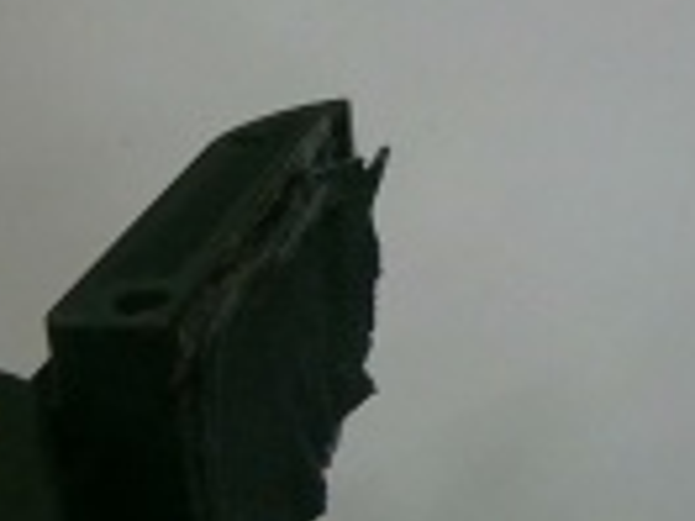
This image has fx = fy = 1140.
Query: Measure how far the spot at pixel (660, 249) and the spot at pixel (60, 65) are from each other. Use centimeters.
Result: 15.5 cm
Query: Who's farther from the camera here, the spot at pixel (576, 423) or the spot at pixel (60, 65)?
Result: the spot at pixel (60, 65)
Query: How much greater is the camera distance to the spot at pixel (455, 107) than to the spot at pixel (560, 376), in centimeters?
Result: 5.4 cm
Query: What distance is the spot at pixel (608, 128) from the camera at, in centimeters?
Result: 23.8 cm
